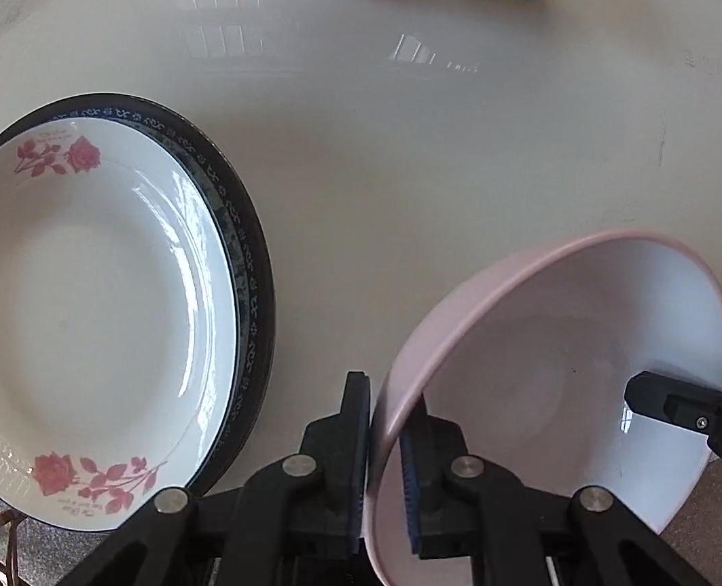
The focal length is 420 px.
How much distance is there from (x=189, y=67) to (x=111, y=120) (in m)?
0.058

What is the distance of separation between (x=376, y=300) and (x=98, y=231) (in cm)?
13.3

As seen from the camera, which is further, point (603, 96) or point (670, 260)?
point (603, 96)

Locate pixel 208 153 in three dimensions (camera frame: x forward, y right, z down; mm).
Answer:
(154, -62, -55)

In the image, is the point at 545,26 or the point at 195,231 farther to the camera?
the point at 545,26

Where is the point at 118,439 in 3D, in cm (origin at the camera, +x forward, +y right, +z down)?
(15.1, -10.6, 6.4)

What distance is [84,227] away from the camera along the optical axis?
15.9 cm

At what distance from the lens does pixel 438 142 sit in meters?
0.204

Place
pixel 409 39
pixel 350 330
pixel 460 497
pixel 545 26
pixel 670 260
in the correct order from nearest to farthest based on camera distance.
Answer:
pixel 460 497 < pixel 670 260 < pixel 350 330 < pixel 409 39 < pixel 545 26

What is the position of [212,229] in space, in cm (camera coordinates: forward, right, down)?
(14.5, -5.4, -2.3)

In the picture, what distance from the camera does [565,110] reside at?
0.222 m

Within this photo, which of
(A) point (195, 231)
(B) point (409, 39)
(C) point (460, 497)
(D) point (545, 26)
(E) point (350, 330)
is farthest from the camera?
(D) point (545, 26)

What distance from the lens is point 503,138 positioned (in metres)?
0.211

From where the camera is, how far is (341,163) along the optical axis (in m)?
0.195

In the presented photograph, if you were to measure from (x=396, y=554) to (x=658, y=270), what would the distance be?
0.131 metres

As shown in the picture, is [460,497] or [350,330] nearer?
[460,497]

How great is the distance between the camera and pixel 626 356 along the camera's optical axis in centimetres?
15.0

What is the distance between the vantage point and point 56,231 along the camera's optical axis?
0.512ft

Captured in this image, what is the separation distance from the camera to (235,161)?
187 millimetres

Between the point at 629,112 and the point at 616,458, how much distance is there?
9.20 inches

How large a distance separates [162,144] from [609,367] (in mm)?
206

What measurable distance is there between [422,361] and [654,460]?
13.6cm

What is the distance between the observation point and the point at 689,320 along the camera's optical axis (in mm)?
125
